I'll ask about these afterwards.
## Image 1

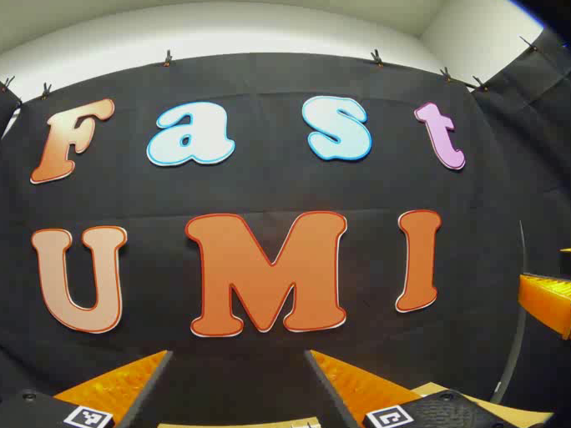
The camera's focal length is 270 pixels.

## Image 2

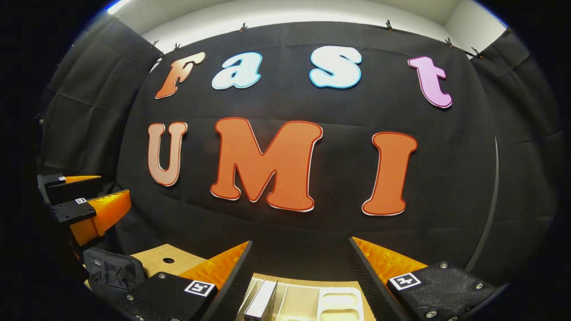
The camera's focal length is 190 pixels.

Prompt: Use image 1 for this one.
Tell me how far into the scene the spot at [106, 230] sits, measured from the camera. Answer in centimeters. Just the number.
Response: 56.8

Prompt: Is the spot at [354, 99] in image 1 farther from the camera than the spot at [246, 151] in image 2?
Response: yes

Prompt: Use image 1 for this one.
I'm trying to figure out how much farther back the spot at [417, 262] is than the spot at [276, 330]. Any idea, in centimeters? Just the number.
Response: 9.6

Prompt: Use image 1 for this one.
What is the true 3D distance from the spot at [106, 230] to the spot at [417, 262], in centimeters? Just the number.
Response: 85.2

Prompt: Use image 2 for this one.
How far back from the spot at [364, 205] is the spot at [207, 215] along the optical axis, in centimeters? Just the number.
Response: 12.5

